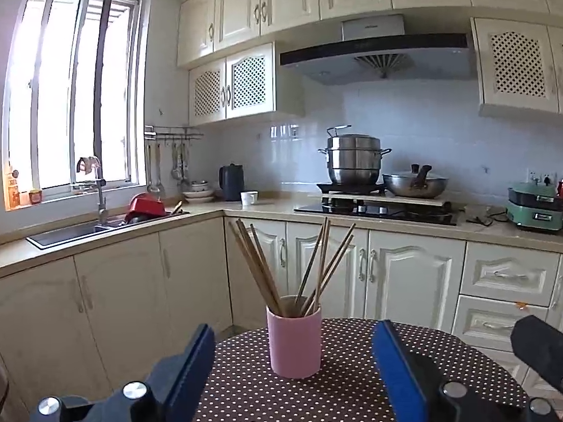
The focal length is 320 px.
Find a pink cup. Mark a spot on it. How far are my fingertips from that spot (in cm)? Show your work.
Where the fingertips would meet: pixel (293, 331), depth ≈ 13.1 cm
Pink cup: pixel (294, 338), depth ≈ 43.1 cm
Ahead = object depth - fingertip depth = 43.1 - 13.1 = 30.0 cm
Right of the fingertips ≈ 0.1 cm
Down from the fingertips ≈ 9.1 cm
Total distance = √(ahead² + right² + down²) = √(30.0² + 0.1² + 9.1²) = 31.3 cm
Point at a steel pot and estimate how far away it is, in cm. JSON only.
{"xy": [418, 182], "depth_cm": 122.0}
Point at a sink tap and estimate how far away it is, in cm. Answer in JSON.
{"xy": [87, 164], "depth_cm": 123.0}
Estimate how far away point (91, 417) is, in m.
0.067
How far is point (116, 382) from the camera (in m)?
1.142
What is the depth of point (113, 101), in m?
1.549
